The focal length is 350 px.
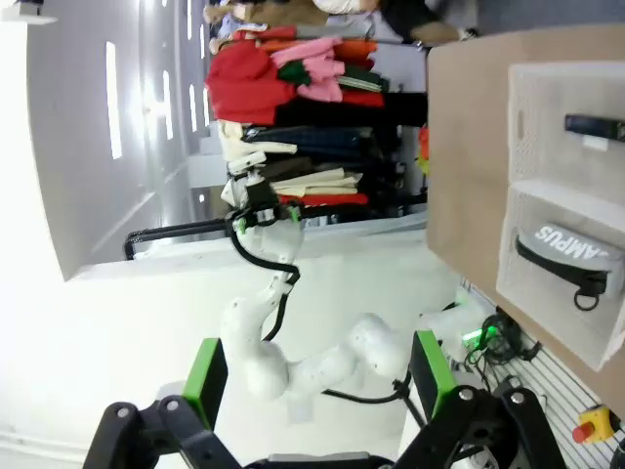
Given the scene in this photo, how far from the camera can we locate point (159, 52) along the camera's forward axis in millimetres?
3707

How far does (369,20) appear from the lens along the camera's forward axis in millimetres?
2973

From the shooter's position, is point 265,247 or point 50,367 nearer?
point 265,247

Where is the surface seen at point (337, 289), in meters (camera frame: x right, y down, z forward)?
(0.135, 0.293, 2.070)

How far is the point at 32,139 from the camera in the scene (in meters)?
1.427

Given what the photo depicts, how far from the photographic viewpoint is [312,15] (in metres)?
2.463

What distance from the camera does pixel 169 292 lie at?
184.1 centimetres

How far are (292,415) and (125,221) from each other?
6.799 ft

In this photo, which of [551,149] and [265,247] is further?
[265,247]

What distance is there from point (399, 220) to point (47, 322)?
2.490 m

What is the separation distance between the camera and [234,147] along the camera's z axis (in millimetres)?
1830

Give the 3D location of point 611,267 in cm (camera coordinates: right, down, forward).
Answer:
(41.4, 3.8, 36.7)

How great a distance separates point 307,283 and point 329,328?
35.2 centimetres

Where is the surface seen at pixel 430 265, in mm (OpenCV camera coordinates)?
(729, 161, 2153)

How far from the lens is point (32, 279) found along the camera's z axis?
1.662 m

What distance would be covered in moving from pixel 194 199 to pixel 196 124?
4.322 feet

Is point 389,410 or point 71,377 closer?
point 71,377

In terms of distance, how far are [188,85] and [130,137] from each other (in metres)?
2.687

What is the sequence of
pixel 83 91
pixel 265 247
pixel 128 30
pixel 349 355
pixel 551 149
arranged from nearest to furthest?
pixel 551 149 < pixel 265 247 < pixel 349 355 < pixel 83 91 < pixel 128 30

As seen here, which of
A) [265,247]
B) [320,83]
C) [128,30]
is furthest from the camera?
[128,30]

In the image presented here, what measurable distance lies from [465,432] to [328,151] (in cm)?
188.4

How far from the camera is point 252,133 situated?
5.814ft

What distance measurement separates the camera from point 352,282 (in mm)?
2072
